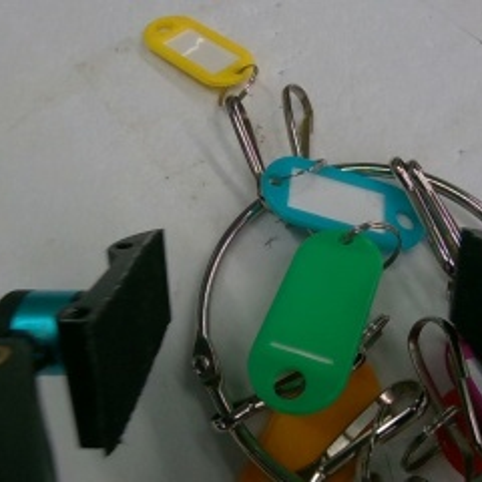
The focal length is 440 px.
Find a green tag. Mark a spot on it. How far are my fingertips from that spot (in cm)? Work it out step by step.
Where the fingertips would meet: at (299, 265), depth ≈ 11.2 cm
Green tag: at (310, 332), depth ≈ 9.4 cm
Forward = object depth − fingertip depth = 9.4 − 11.2 = -1.8 cm
Right of the fingertips ≈ 0.1 cm
Down from the fingertips ≈ 1.3 cm
Total distance = √(forward² + right² + down²) = √((-1.8)² + 0.1² + 1.3²) = 2.2 cm
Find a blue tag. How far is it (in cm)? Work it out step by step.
Location: (322, 197)
Opposite edges: (262, 182), (418, 221)
Size in pixels = √((418 − 262)² + (221 − 182)²) = 161 px
Real size ≈ 4.5 cm
Distance = focal length × real size / size in pixels = 440 × 4.5 / 161 = 12.3 cm
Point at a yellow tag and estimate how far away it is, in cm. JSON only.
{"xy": [201, 53], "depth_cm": 15.6}
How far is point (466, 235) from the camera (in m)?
0.087
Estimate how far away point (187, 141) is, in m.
0.143
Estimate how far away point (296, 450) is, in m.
0.096
